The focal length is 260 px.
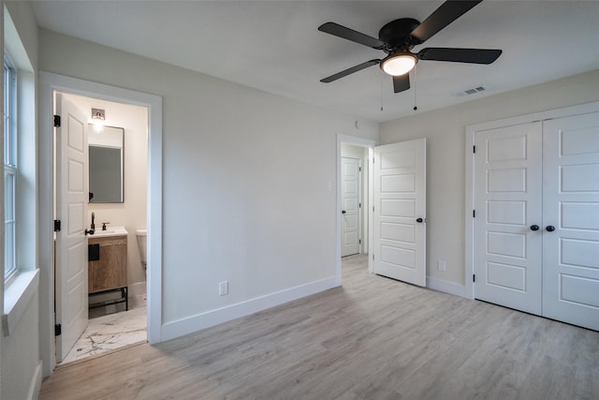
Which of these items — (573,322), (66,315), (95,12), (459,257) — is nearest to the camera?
(95,12)

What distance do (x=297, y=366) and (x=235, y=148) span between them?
2.12 metres

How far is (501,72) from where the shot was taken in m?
2.60

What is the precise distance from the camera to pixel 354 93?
3139 millimetres

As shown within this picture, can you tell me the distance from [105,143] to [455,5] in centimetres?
392

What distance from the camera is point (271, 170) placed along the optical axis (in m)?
3.15

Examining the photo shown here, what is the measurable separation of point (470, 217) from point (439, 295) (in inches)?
43.2

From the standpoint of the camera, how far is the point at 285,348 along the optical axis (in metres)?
2.31

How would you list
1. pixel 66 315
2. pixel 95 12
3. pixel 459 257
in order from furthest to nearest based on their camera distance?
pixel 459 257
pixel 66 315
pixel 95 12

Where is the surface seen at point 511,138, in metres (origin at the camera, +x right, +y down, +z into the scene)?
(2.46, -0.72, 3.07)

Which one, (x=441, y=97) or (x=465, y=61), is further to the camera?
(x=441, y=97)

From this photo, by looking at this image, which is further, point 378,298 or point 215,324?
point 378,298

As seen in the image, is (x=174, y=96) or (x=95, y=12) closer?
(x=95, y=12)

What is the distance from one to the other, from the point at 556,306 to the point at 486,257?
757mm

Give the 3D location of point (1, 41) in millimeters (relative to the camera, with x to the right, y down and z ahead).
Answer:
(-1271, -674, 1128)

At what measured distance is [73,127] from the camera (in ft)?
7.51

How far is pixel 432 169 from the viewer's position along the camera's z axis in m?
3.77

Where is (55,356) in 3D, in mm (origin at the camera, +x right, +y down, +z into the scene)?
(-1922, 1232, 2086)

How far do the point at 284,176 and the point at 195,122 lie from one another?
3.88ft

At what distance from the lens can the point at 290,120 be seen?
131 inches

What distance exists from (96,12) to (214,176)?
147 cm

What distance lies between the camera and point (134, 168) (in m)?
3.62

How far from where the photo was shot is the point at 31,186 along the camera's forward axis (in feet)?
5.82
